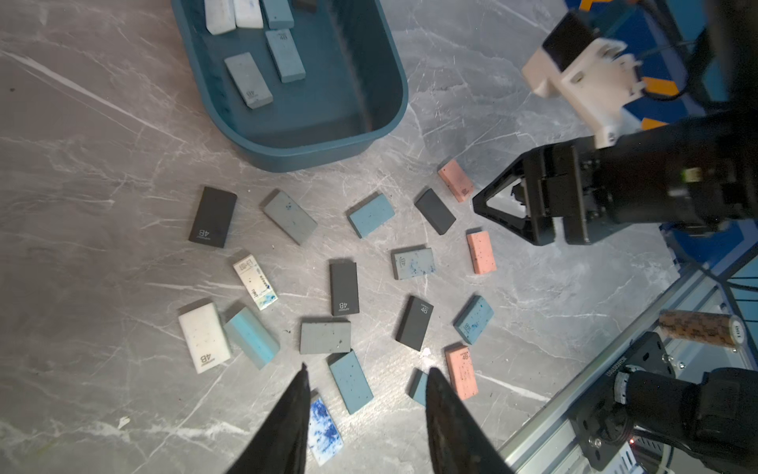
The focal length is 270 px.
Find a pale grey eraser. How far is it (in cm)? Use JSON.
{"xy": [241, 64], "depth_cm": 24.6}
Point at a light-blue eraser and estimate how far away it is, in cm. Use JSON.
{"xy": [248, 334], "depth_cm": 21.2}
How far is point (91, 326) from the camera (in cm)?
19.3
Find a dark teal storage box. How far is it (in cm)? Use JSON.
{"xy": [330, 112], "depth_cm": 27.7}
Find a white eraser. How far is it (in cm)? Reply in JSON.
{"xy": [203, 336], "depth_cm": 20.6}
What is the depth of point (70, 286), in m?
0.193
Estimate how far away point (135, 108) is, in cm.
22.4
